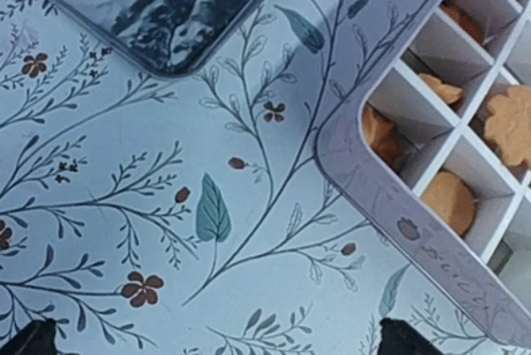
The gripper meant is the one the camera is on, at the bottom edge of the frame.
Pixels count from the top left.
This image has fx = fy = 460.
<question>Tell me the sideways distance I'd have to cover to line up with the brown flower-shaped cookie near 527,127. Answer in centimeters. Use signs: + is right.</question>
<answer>+14.7</answer>
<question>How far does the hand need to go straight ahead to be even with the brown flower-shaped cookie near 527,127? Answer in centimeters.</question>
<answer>10.3</answer>
